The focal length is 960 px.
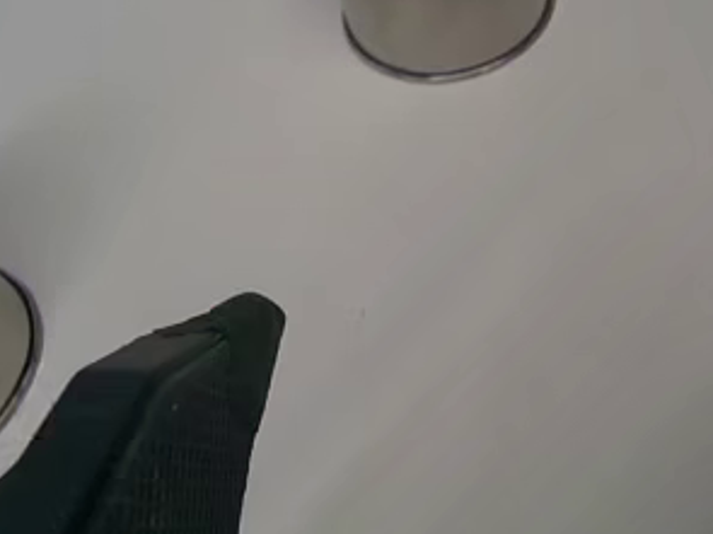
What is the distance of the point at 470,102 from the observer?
0.256m

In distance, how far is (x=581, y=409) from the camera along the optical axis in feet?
0.659

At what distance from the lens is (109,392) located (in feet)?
0.252

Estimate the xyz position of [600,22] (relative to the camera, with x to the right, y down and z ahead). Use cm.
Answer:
(6.7, -6.7, 25.5)

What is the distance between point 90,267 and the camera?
0.874ft

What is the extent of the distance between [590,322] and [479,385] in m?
0.029

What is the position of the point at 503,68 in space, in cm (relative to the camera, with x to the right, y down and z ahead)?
(4.0, -5.4, 25.8)

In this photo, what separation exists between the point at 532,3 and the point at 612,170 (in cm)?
5.4

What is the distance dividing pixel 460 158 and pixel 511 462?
3.37 inches

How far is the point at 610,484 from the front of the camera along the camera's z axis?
0.617 feet

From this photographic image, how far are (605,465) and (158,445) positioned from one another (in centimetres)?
13.7

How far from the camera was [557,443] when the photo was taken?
0.650 ft

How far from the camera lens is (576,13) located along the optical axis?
0.852ft

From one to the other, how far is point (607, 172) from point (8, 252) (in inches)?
6.41

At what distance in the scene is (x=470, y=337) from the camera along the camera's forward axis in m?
0.220

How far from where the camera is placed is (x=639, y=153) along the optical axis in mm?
232

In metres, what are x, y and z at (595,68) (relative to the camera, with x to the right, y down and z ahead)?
(0.064, -0.053, 0.249)
